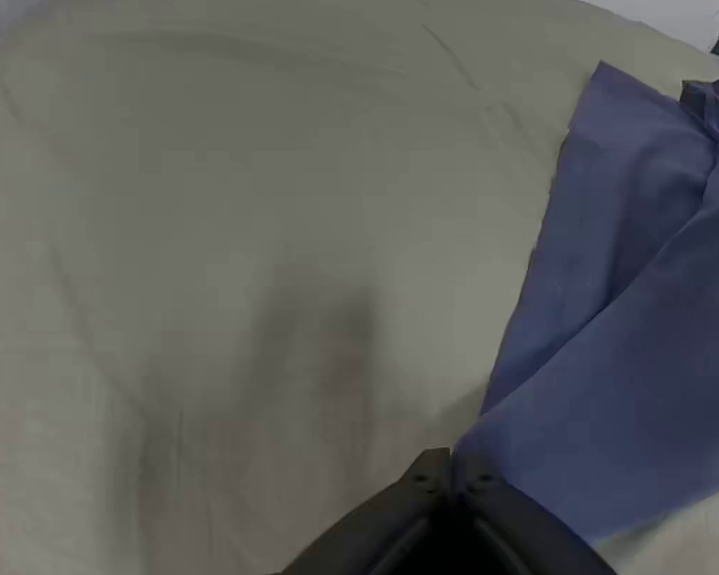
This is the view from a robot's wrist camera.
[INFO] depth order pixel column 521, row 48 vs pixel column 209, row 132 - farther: Pixel column 521, row 48
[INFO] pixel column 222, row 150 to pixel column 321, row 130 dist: 2.3 inches
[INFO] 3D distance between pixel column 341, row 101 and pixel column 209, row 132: 3.3 inches
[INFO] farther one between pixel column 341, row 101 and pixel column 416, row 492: Pixel column 341, row 101
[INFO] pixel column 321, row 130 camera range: 8.8 inches
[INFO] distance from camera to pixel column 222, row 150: 8.3 inches
